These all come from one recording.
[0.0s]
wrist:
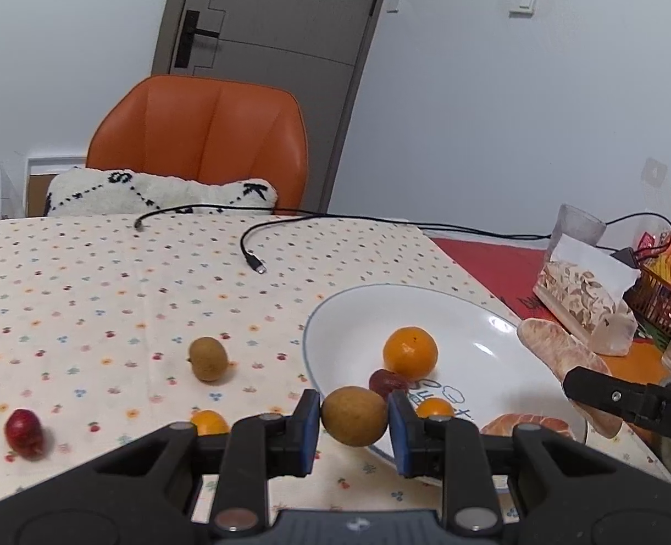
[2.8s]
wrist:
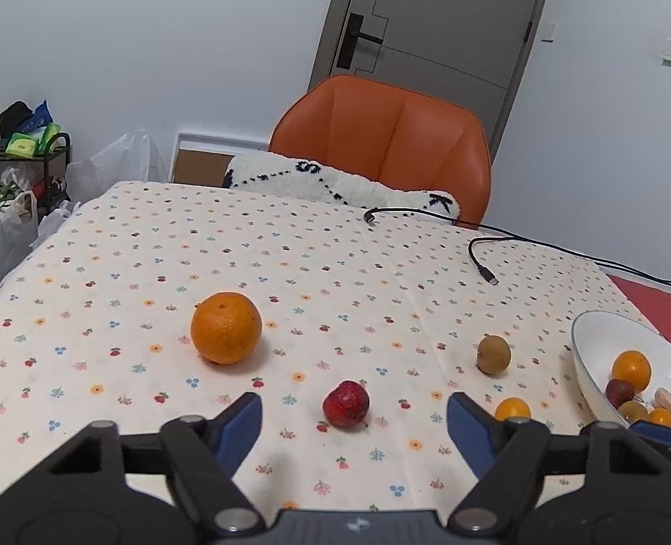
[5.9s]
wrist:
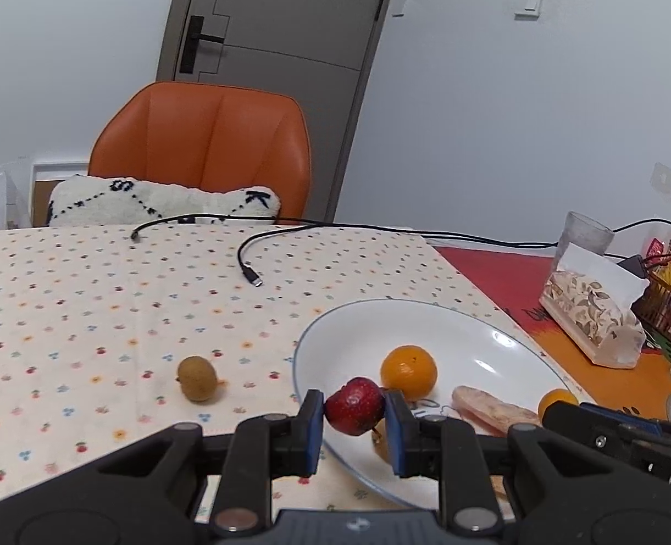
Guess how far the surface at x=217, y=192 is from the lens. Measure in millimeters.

834

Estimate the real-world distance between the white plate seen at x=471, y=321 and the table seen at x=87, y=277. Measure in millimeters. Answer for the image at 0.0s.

341

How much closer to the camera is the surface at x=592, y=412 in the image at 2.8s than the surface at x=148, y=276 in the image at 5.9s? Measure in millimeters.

103

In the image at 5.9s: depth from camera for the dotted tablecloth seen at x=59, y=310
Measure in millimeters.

281

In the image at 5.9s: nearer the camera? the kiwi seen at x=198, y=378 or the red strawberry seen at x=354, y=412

red strawberry

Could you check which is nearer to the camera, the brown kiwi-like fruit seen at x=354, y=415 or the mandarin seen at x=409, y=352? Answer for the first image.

brown kiwi-like fruit

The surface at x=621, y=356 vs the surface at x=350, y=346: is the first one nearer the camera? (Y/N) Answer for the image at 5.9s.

N

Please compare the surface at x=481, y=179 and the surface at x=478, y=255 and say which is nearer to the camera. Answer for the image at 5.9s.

surface at x=478, y=255

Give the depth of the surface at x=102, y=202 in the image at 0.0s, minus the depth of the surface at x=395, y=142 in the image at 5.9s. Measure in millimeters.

-830

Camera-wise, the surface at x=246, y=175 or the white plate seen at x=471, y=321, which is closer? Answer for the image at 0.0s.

white plate seen at x=471, y=321

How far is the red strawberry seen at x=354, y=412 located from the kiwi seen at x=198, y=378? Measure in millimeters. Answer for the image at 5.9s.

128

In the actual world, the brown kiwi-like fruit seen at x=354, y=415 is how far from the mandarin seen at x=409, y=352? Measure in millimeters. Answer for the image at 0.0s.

138

